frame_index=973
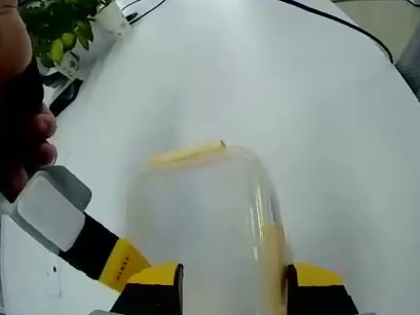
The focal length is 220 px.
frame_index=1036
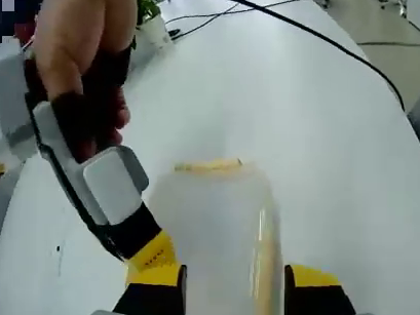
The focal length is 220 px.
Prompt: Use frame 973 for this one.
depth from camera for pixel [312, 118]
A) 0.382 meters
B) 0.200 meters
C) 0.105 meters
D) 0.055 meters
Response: B) 0.200 meters

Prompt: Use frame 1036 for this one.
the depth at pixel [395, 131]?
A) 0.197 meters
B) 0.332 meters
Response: A) 0.197 meters

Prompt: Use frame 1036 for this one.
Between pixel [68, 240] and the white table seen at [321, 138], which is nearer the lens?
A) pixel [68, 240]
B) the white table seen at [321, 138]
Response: B) the white table seen at [321, 138]

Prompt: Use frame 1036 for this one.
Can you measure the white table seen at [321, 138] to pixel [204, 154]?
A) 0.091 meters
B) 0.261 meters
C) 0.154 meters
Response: C) 0.154 meters

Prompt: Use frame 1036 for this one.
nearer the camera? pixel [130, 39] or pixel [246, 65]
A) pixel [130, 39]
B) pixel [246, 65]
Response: A) pixel [130, 39]

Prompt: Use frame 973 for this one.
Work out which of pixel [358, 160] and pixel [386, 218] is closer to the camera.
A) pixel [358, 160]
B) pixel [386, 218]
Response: B) pixel [386, 218]

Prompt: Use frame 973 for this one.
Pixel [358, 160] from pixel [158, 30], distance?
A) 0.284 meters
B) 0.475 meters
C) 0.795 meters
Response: B) 0.475 meters

